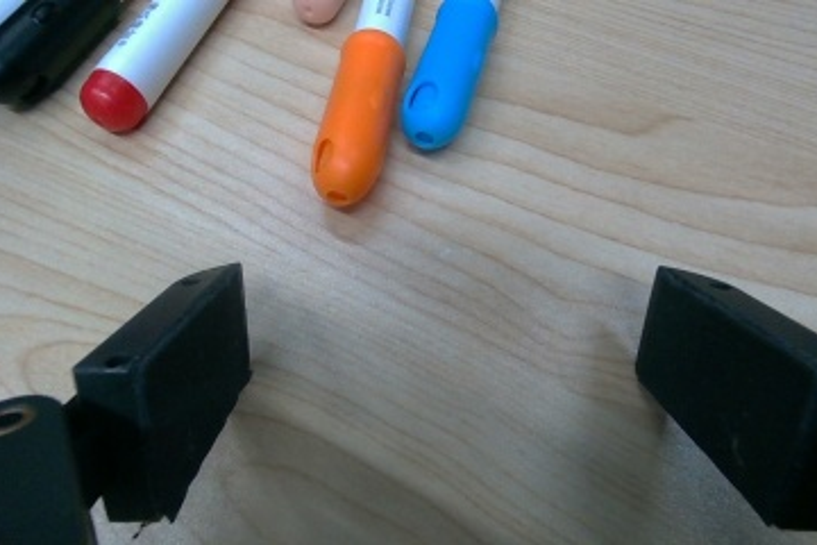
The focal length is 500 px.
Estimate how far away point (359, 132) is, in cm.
11.2
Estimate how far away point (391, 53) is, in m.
0.125
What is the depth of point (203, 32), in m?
0.143
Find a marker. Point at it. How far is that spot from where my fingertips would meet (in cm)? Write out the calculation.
Where the fingertips would meet: at (433, 300), depth ≈ 11.2 cm
Marker: at (361, 103), depth ≈ 11.5 cm
Forward = object depth − fingertip depth = 11.5 − 11.2 = 0.3 cm
Right of the fingertips ≈ -1.6 cm
Down from the fingertips ≈ -4.6 cm
Total distance = √(forward² + right² + down²) = √(0.3² + (-1.6)² + (-4.6)²) = 4.9 cm
